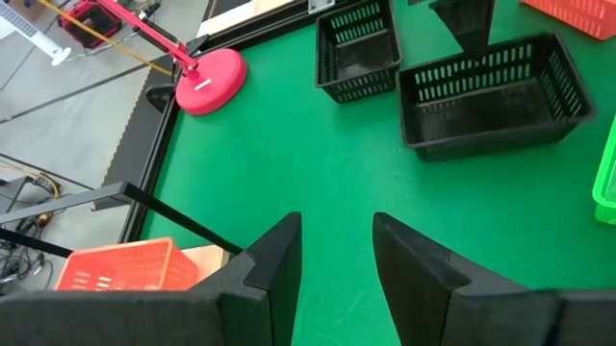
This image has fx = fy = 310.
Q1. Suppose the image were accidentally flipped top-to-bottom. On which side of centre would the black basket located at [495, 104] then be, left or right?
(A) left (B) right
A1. (B)

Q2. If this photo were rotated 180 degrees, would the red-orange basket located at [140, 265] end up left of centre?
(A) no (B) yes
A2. (A)

